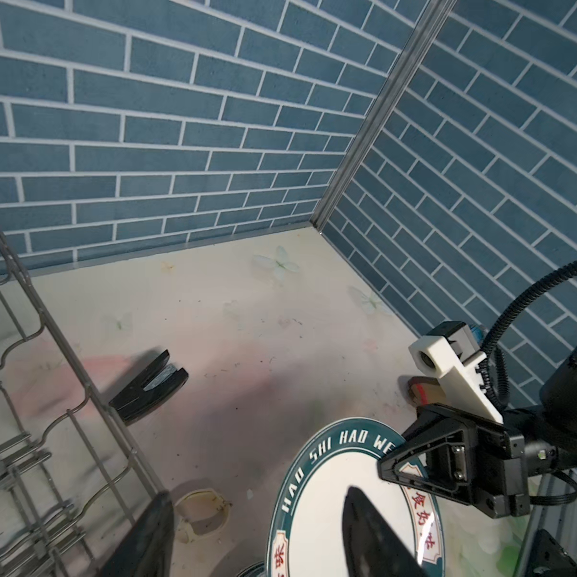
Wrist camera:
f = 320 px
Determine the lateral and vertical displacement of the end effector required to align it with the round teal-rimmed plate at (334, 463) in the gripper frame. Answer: Right: 0.059 m and down: 0.126 m
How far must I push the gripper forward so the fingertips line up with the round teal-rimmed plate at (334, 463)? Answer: Around 0.111 m
